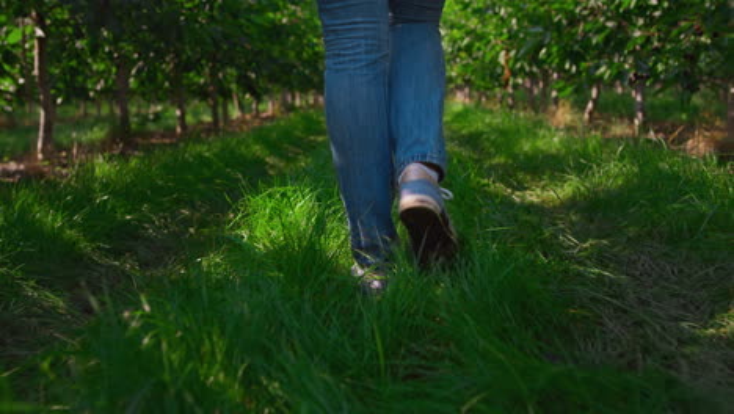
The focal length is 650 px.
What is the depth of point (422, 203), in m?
1.887
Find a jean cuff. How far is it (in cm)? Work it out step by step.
Pixel: (422, 160)
Endpoints: (396, 165), (444, 162)
Size in pixels = sqrt((444 - 396)^2 + (165 - 162)^2) = 48 px
True size ≈ 15.6 cm
Depth = focal length * true size / size in pixels = 650 * 15.6 / 48 = 211.2 cm
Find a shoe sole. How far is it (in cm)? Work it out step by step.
Pixel: (428, 234)
Endpoints: (413, 203), (446, 261)
Size in pixels = sqrt((446 - 413)^2 + (261 - 203)^2) = 67 px
True size ≈ 20.6 cm
Depth = focal length * true size / size in pixels = 650 * 20.6 / 67 = 199.9 cm
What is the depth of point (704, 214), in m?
2.664
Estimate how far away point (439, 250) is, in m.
2.083
